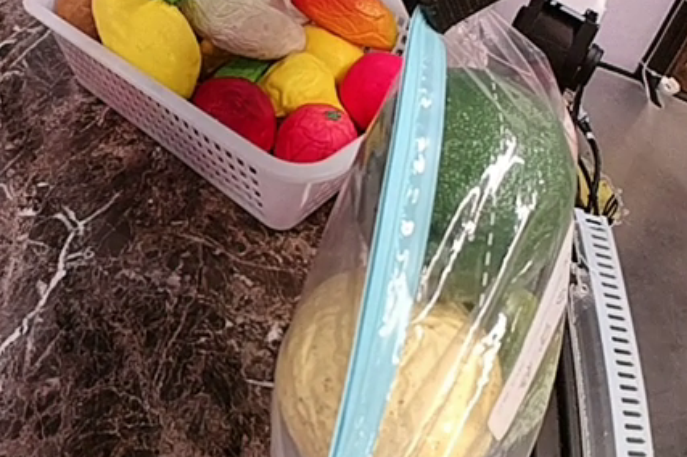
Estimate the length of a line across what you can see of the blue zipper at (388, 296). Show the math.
Physical size ≈ 1.0 cm
Endpoints: (362, 291), (413, 301)
Size in pixels = sqrt((413 - 362)^2 + (301 - 291)^2) = 52 px
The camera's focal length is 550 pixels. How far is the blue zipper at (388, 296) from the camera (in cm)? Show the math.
Distance from the camera = focal length * physical size / size in pixels = 550 * 1.0 / 52 = 10.6 cm
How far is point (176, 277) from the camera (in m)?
0.381
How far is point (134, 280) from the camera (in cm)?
37.6
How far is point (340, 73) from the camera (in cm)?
45.2
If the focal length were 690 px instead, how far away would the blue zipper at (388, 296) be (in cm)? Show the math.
Distance from the camera = focal length * physical size / size in pixels = 690 * 1.0 / 52 = 13.3 cm
